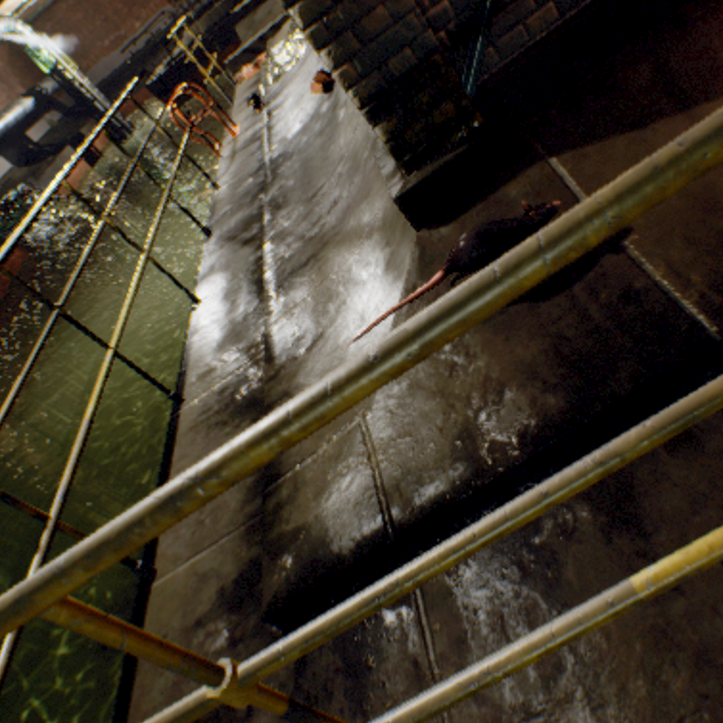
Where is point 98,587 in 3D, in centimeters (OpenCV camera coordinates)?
(-515, 444, 1315)

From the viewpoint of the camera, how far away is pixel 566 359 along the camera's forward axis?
2131mm

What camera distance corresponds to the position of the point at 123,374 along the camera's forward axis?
19.2 metres

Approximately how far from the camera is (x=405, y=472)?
7.53 feet

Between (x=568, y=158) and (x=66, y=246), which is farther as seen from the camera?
(x=66, y=246)

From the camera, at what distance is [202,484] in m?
0.78

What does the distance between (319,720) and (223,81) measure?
2543 centimetres

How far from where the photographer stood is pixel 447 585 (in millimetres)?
2039

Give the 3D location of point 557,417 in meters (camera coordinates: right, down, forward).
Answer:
(0.66, 0.18, 2.02)

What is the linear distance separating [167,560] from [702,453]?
8.01 ft

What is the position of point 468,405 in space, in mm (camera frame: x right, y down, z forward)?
(409, 159, 2290)

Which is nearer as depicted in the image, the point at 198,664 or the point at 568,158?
the point at 198,664

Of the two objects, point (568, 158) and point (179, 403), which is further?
point (179, 403)

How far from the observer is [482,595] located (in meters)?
1.94

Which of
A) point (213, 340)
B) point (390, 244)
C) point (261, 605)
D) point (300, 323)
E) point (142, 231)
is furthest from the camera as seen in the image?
point (142, 231)

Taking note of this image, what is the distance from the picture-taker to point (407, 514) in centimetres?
218

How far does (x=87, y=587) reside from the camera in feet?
43.7

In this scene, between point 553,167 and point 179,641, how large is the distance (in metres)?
2.53

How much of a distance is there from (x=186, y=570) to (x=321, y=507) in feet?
2.93

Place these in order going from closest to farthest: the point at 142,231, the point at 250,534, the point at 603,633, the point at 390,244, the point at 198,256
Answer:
1. the point at 603,633
2. the point at 250,534
3. the point at 390,244
4. the point at 198,256
5. the point at 142,231

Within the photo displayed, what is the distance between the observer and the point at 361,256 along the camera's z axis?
3374 mm

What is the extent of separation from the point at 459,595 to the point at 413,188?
1.63m

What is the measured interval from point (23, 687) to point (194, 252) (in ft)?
52.5
